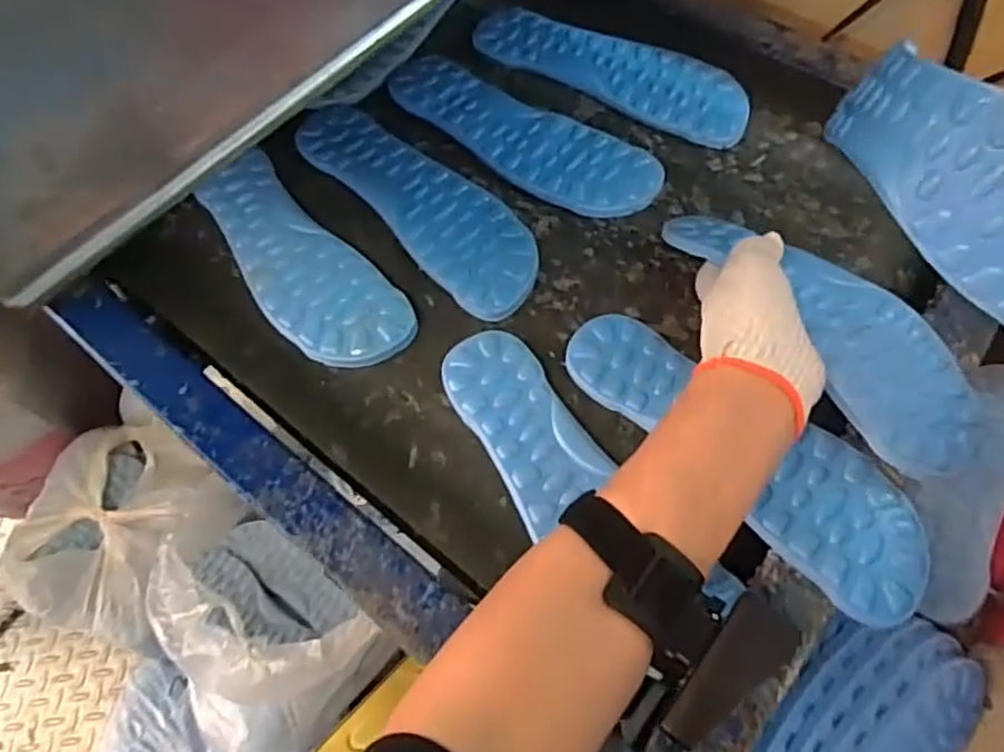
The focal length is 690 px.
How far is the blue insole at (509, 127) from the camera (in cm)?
56.4
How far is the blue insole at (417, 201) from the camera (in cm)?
53.9
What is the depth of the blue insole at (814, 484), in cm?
42.8
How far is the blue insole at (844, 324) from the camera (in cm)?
42.9
